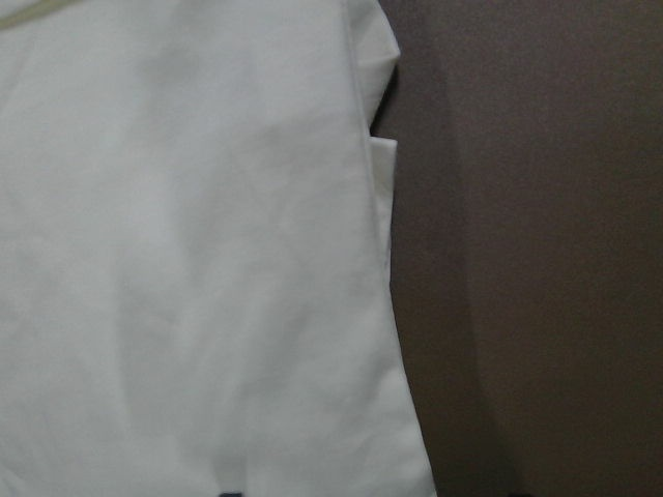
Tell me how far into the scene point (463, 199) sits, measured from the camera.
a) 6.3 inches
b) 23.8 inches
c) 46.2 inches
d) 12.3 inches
a

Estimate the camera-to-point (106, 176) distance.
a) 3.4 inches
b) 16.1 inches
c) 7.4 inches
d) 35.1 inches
c

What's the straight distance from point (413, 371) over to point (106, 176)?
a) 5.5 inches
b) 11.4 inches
a

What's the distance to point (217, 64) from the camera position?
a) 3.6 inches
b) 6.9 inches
b

